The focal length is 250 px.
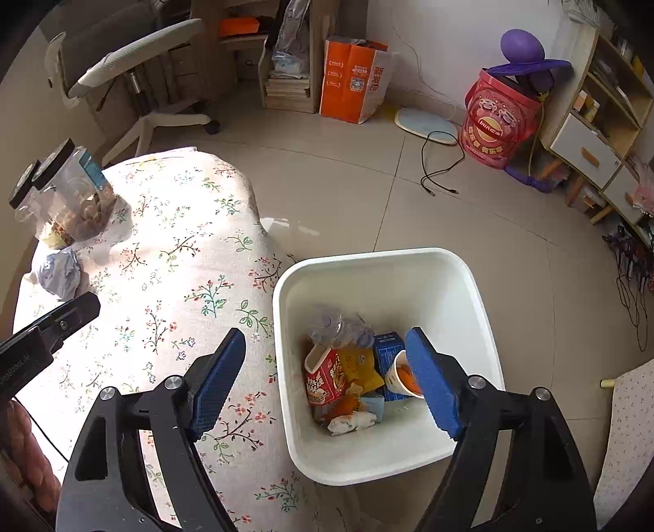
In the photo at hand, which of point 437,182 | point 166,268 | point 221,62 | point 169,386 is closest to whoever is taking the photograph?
point 169,386

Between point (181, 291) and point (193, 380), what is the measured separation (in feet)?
0.67

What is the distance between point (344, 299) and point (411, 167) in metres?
0.62

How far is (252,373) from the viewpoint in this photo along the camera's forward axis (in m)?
0.21

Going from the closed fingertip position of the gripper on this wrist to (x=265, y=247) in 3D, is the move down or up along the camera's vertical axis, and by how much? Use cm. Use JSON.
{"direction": "up", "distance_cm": 5.9}

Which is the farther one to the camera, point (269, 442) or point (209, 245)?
point (209, 245)

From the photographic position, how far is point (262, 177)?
27.70 inches

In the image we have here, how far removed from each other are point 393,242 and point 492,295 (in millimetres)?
295

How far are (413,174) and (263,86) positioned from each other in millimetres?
720

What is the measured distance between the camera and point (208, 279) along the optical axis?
9.92 inches

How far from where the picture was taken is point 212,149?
78.8cm

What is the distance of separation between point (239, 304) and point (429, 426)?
0.938 feet

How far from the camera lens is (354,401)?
36.5 centimetres

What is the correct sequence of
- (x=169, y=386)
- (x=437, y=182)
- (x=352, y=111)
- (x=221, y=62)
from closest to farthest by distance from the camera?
(x=169, y=386) < (x=437, y=182) < (x=352, y=111) < (x=221, y=62)

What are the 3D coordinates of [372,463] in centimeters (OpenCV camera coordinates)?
(4.3, 18.3, 18.1)

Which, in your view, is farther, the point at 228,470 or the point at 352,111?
the point at 352,111

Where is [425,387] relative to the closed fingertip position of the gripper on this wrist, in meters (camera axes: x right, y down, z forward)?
(0.039, 0.012, -0.041)

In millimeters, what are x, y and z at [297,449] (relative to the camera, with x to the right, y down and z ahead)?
(-25, 153, 171)

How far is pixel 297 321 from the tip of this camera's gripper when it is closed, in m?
0.17

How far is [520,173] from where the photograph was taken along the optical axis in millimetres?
761

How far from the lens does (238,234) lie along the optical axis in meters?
0.28

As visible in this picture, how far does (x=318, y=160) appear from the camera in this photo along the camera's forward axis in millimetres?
742

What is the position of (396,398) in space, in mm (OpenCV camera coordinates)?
(121, 229, 387)

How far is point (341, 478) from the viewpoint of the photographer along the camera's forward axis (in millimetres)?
159

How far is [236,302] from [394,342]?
31.3 centimetres

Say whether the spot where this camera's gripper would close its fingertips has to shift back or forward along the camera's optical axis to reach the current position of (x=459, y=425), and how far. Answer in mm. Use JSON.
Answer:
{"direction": "back", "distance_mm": 71}

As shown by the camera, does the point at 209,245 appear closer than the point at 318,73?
Yes
